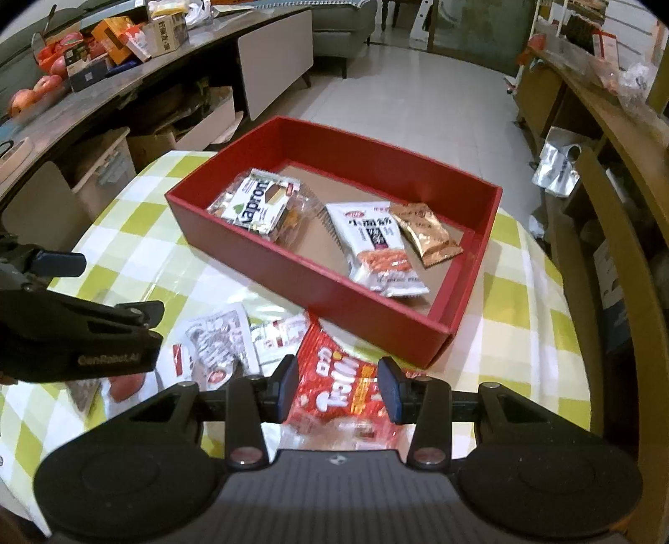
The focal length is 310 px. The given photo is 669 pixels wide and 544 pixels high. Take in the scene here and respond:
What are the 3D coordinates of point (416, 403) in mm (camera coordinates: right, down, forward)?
(25, 36, 93)

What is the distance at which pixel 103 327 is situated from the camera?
10.0cm

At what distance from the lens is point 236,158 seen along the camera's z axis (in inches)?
12.37

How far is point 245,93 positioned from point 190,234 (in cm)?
62.3

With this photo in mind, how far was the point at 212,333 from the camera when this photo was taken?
23.5cm

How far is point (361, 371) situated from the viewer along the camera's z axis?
0.22m

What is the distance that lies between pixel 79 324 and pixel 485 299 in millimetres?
305

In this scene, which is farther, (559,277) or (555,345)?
(559,277)

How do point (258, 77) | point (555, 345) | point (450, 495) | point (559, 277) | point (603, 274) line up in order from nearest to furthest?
point (450, 495), point (555, 345), point (559, 277), point (603, 274), point (258, 77)

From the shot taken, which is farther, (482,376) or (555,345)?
(555,345)

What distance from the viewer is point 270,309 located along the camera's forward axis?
27.0 cm

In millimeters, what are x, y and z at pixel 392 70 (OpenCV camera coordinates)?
(292, -1166, 1321)

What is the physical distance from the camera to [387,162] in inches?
12.48

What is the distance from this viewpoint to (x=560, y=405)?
22.9cm

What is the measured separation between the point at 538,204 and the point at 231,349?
91.6cm

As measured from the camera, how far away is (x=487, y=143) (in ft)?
3.04

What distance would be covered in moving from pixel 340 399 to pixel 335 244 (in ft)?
0.51

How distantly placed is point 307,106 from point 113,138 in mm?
788

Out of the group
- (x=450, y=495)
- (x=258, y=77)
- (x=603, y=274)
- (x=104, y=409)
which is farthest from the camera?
(x=258, y=77)

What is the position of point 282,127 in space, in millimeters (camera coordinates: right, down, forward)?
(-69, -206, 347)

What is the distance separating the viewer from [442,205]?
32.1 cm

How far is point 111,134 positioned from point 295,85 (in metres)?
0.98

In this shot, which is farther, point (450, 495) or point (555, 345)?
point (555, 345)
